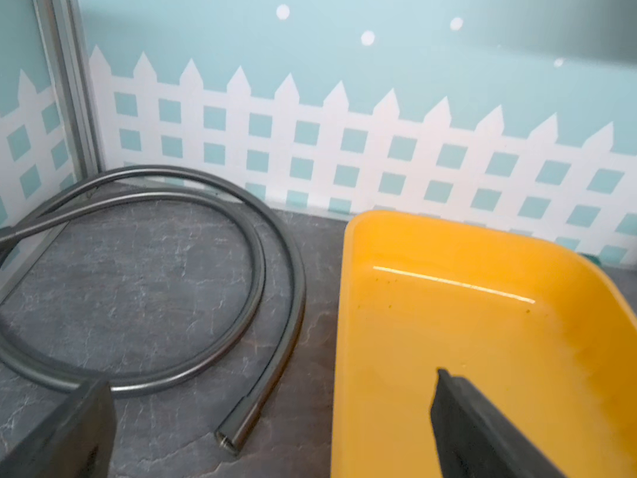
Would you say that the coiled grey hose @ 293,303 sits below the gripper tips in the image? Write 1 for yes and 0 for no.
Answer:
0.
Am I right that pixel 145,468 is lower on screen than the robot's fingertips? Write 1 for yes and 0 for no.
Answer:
1.
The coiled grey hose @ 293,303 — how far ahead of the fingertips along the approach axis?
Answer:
23.1 centimetres more.
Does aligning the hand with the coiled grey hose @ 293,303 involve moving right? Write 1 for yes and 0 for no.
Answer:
1
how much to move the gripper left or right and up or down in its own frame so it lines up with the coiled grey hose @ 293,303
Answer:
Move 2.7 centimetres right and 18.5 centimetres down.
